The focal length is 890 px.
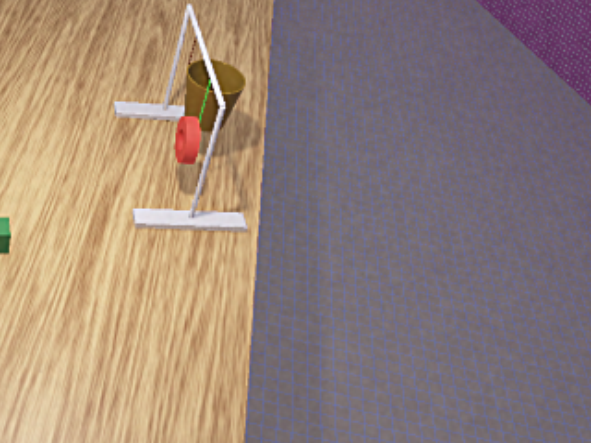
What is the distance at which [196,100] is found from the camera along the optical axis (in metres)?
1.253

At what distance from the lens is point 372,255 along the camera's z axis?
279.9 cm

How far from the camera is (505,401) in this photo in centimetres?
251.2

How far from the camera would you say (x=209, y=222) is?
123.3cm

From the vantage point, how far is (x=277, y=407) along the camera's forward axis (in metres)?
2.263
